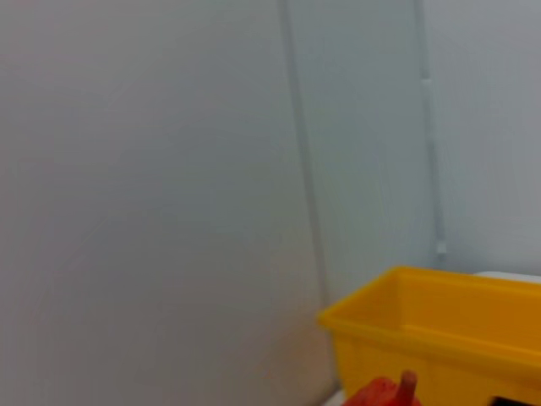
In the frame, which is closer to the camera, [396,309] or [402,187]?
[396,309]

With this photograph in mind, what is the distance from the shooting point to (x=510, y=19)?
0.733 m

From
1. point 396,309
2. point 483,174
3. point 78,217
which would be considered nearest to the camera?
point 78,217

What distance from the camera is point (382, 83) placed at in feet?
2.177

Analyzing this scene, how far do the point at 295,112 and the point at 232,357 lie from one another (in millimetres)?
232

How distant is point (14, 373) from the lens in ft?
0.947

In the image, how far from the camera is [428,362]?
374 millimetres

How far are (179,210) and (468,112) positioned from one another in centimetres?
57.8

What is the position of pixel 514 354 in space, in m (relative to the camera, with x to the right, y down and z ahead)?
(0.219, 0.131, 0.456)

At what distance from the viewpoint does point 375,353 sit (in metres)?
0.403

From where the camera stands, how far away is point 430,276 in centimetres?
49.8

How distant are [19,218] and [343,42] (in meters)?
0.407

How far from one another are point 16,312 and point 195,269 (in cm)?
13.6

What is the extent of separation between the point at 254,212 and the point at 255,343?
115mm

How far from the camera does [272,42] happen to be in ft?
1.523

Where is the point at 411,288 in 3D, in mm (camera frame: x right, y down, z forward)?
(145, 83, 511)

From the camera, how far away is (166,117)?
14.50 inches

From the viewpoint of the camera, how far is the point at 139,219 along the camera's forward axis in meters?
0.352

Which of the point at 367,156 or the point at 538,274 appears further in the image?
the point at 538,274

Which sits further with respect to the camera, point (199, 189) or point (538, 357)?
point (538, 357)

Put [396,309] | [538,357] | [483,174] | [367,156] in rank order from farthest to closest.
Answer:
[483,174] > [367,156] > [396,309] > [538,357]

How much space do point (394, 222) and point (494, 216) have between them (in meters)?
0.217

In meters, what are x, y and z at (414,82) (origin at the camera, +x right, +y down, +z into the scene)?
(0.221, -0.181, 0.763)
